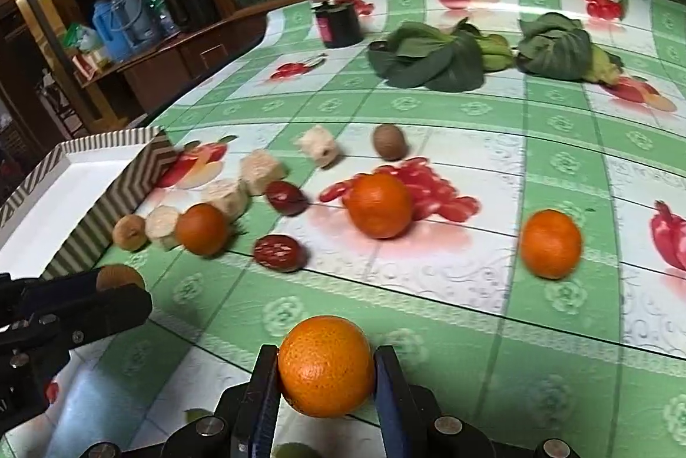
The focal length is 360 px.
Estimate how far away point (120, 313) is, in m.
0.136
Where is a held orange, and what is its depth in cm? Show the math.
Pixel: (327, 366)
Edge pixels: (326, 316), (326, 417)
Apparent size = 417 - 316 = 101 px
True size ~ 3.2 cm
Distance = focal length * true size / apparent size = 360 * 3.2 / 101 = 11.4 cm
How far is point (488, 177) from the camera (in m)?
0.194
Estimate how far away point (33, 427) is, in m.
0.165
